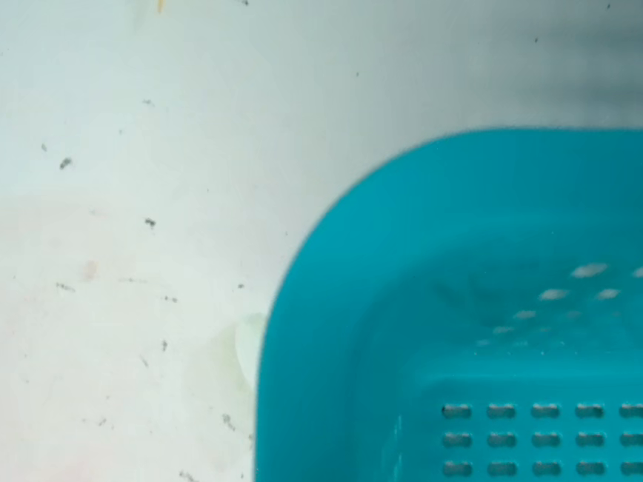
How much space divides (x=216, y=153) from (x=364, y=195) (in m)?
0.114

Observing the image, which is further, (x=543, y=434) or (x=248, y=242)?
(x=248, y=242)

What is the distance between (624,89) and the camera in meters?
0.187

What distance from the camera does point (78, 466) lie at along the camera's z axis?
0.160 metres

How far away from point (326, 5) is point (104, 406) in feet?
0.495

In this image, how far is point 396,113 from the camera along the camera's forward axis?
0.599ft

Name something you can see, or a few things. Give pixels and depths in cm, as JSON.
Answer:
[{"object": "basket", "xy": [614, 175], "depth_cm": 7.4}]

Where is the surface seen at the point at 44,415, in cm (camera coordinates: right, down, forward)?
(-9.2, 5.5, 16.2)

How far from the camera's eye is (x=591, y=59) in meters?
0.188

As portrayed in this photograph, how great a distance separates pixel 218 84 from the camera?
7.16 inches

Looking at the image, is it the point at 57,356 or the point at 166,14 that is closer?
the point at 57,356

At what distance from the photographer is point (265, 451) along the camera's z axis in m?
0.068

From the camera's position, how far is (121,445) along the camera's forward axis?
0.528 feet

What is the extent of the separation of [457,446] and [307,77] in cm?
12.6

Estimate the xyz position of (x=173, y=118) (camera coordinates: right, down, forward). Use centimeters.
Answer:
(-5.1, -3.8, 17.9)

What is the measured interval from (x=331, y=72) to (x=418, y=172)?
119 mm

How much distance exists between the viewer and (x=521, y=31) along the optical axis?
0.621 ft

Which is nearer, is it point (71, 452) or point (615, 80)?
point (71, 452)
